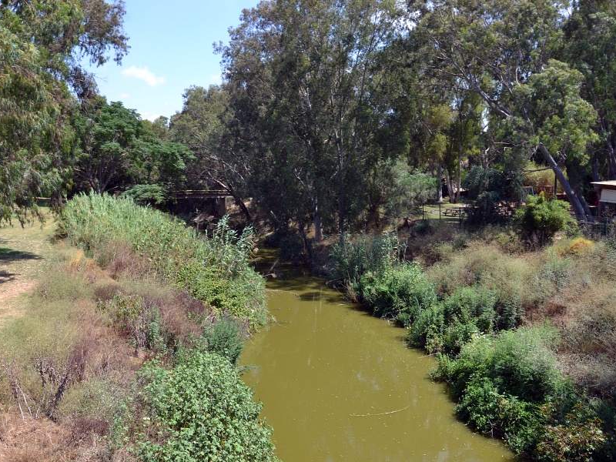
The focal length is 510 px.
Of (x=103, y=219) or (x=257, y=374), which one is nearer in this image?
(x=257, y=374)

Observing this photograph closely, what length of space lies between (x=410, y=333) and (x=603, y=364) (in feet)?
18.1

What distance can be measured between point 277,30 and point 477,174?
13.8 metres

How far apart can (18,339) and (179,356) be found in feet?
8.80

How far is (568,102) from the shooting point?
57.7 ft

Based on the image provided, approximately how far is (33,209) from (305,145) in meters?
15.8

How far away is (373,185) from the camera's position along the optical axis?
86.0 ft

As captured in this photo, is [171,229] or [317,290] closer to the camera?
[171,229]

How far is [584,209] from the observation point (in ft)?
69.5

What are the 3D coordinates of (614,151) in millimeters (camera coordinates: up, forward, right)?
(3262, 21052, 12523)

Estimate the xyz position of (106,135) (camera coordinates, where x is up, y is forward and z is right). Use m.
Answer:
(4.74, 25.24, -10.03)

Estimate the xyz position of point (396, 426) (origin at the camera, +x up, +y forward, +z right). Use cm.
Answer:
(-373, 978, 170)

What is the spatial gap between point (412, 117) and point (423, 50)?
359 cm

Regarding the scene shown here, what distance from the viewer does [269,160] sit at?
91.1 feet

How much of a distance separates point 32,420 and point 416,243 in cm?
1658

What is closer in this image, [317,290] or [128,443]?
[128,443]

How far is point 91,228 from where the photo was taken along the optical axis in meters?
14.9

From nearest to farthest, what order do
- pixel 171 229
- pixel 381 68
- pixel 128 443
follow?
pixel 128 443
pixel 171 229
pixel 381 68

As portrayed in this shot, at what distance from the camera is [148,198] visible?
2631cm

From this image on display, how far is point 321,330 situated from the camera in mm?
15594

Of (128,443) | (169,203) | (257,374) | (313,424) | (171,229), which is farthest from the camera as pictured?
(169,203)

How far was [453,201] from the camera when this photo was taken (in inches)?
1504

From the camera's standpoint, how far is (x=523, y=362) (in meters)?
9.59
